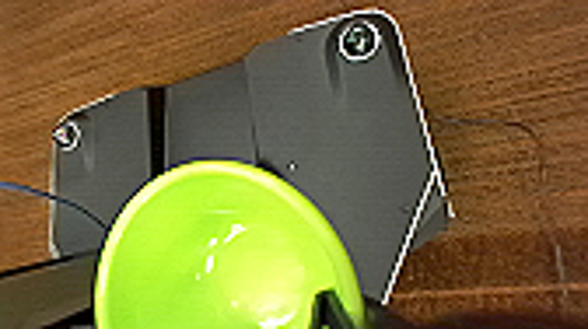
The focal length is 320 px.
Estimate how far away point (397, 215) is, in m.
0.38
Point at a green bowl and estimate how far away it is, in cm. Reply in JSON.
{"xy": [222, 253], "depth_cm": 16.5}
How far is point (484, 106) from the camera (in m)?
0.57
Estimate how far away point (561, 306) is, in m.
0.54
